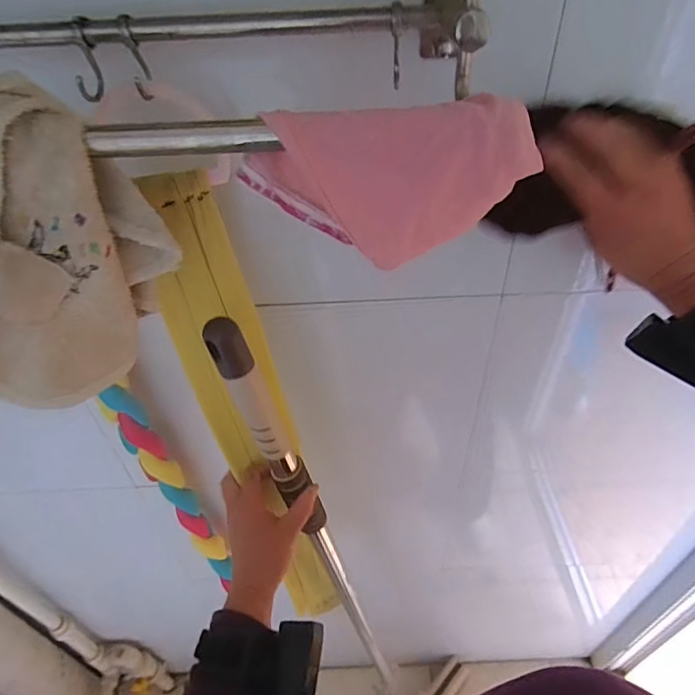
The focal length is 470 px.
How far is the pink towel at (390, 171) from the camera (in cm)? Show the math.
Endpoints: (237, 175), (539, 150)
Physical size ≈ 15.9 cm
Apparent size = √((539 − 237)² + (175 − 150)²) = 303 px
Distance = focal length × physical size / apparent size = 470 × 15.9 / 303 = 24.7 cm
